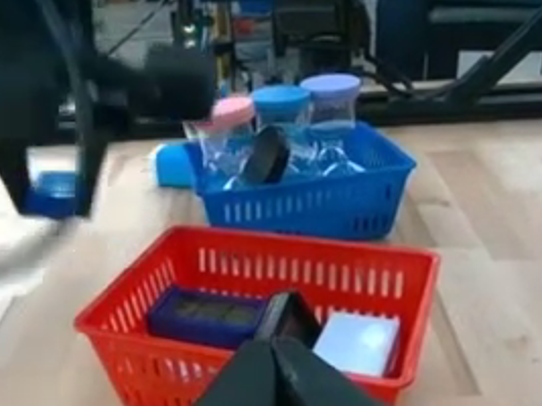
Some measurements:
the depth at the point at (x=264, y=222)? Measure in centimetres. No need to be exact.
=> 45 centimetres
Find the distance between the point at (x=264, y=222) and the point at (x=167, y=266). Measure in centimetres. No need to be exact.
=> 10 centimetres
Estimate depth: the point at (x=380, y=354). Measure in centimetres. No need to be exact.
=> 31 centimetres
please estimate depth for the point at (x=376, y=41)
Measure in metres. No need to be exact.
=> 1.04 metres
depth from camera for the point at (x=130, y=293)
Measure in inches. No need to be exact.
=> 13 inches
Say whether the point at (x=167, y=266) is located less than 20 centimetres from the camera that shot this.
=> no
